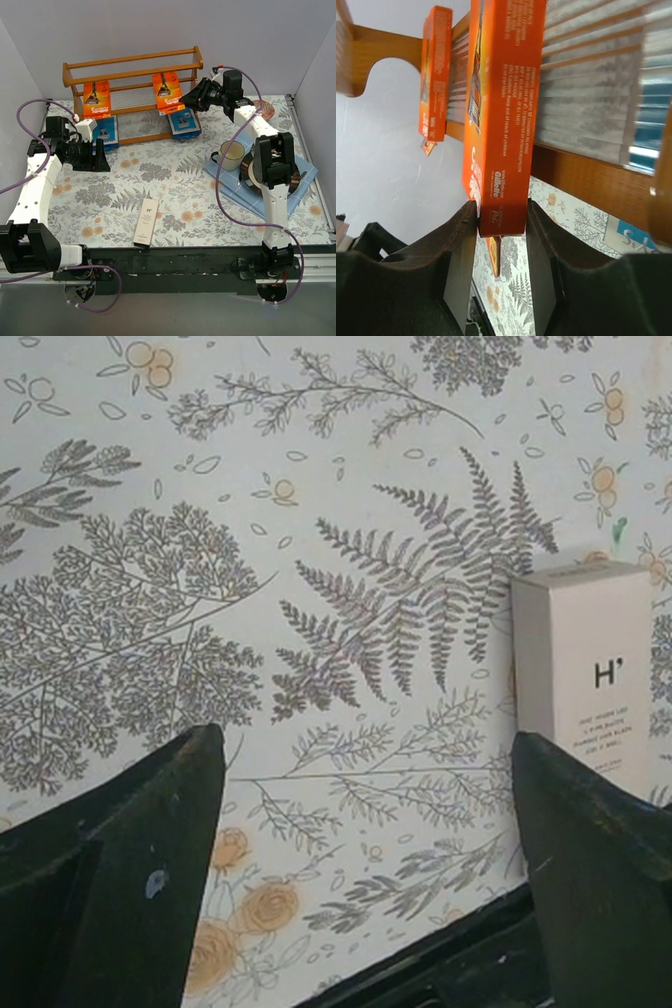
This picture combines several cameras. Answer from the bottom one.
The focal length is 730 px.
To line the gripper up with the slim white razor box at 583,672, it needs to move 9.6 centimeters right.
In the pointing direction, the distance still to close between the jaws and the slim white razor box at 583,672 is 12.5 centimeters.
